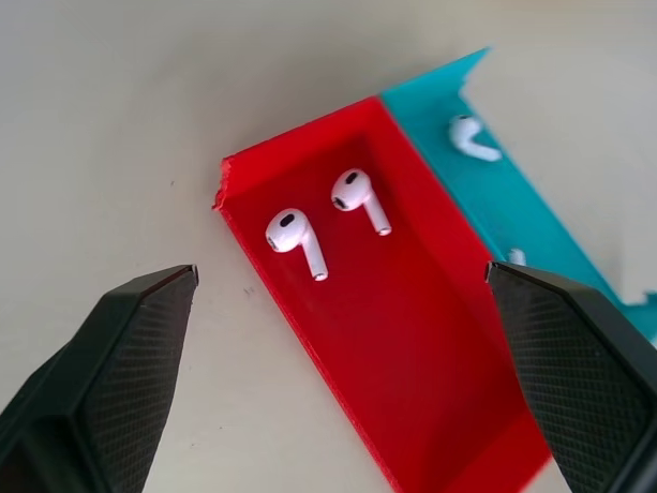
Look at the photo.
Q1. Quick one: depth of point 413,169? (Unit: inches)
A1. Roughly 7 inches

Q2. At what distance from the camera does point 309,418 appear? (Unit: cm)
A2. Roughly 17 centimeters

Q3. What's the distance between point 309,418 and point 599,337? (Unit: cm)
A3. Roughly 13 centimeters

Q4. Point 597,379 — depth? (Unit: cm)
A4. Roughly 6 centimeters

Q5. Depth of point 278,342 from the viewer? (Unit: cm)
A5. Roughly 17 centimeters

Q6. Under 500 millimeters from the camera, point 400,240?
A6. Yes

